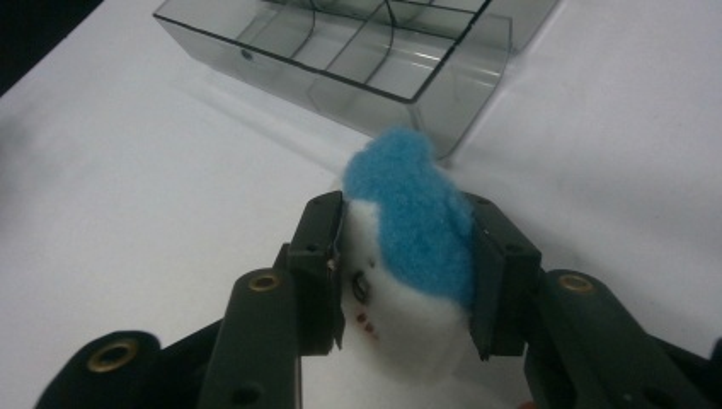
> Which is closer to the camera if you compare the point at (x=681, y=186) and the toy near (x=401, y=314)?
The toy near (x=401, y=314) sits closer.
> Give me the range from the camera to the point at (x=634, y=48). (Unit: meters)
About 0.147 meters.
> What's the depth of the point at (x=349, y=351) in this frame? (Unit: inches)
Around 5.0 inches.
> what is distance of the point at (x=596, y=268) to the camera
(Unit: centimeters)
It's about 11.6 centimeters away.
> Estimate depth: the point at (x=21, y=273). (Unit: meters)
Maybe 0.214 meters.
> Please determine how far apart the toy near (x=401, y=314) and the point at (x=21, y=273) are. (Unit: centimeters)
Close to 24.5 centimeters.
